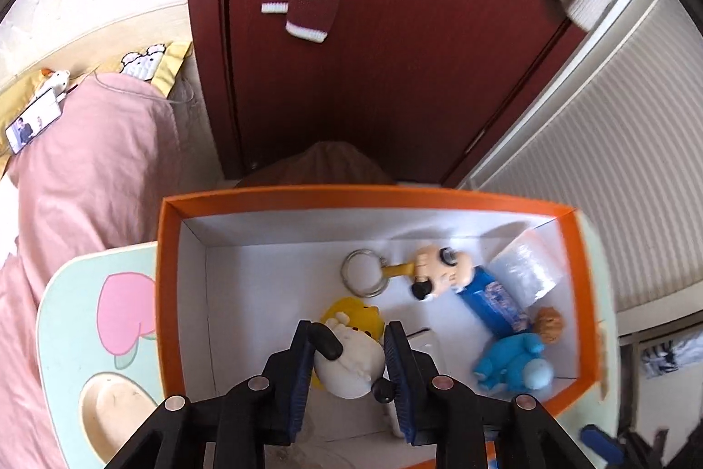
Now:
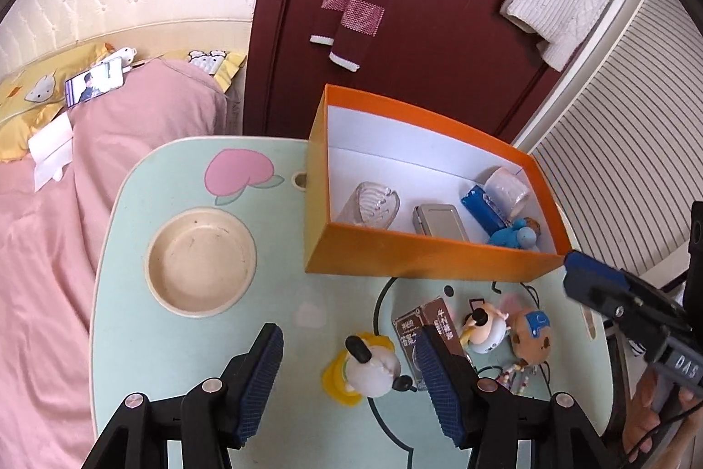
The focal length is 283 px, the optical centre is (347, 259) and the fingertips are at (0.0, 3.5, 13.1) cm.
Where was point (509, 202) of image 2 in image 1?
[527, 294]
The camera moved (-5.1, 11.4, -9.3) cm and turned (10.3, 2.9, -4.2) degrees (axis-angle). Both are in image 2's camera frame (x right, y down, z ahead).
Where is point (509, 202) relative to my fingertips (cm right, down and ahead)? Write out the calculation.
In image 1: (527, 294)
Lens distortion: too large to triangulate
Depth ≈ 24.4 cm
Right of the camera ≈ 16.2 cm
Down from the camera ≈ -5.7 cm
From the fingertips = (right, down, depth) − fingertips = (16.2, -5.7, 24.4) − (0.0, 3.5, 13.1) = (16.2, -9.2, 11.3) cm
Would closing now pinch that exact spot? no
